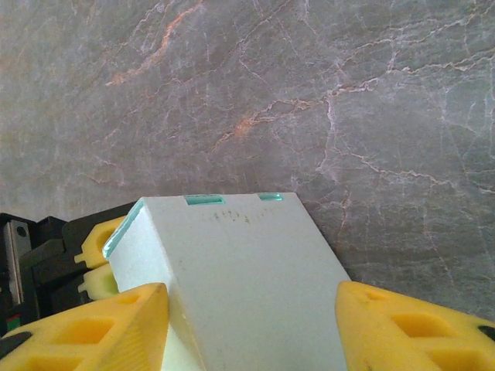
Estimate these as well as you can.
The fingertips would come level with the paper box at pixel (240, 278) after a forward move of 15 mm.
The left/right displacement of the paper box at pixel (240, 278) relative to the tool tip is 4 mm to the left.
